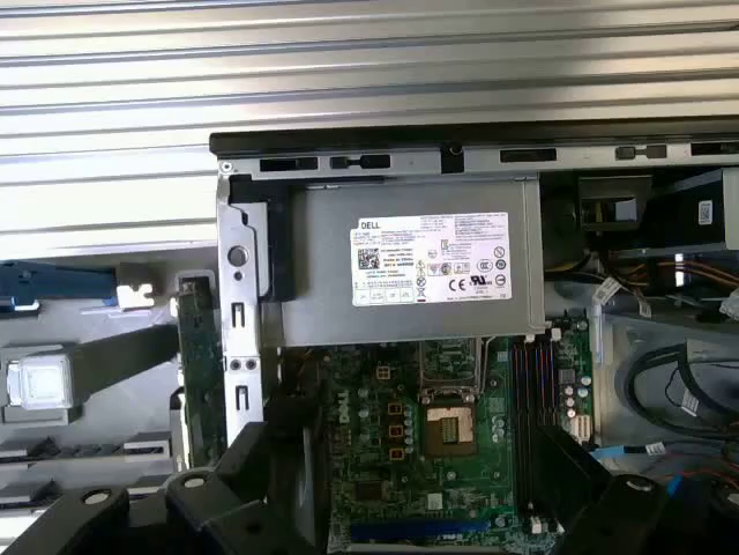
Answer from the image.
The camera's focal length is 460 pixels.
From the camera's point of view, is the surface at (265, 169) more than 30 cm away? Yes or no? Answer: No
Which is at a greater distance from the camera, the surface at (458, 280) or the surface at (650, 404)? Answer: The surface at (650, 404)
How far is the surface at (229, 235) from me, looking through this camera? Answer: 20.7 cm
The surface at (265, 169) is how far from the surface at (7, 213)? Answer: 30.3 cm
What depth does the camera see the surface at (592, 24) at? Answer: 37.2 cm
